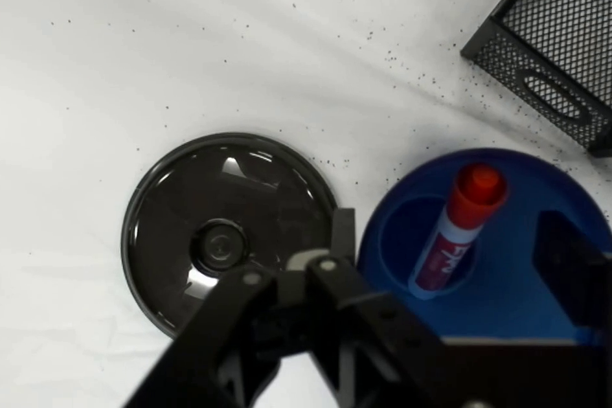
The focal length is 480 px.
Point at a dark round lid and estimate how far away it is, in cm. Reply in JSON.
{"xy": [169, 234], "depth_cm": 25.9}
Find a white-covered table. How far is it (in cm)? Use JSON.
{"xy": [66, 181], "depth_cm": 26.5}
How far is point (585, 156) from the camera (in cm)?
26.9
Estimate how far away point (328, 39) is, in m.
0.267
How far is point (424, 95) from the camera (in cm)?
26.8
